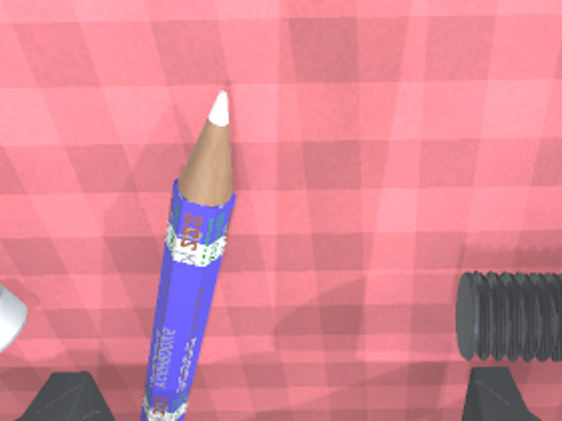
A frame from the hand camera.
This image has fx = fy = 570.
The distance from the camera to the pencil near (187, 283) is 10 centimeters.
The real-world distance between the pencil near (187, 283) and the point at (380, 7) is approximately 5 centimeters.
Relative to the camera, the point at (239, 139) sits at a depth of 9 centimeters.
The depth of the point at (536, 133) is 9 centimeters.
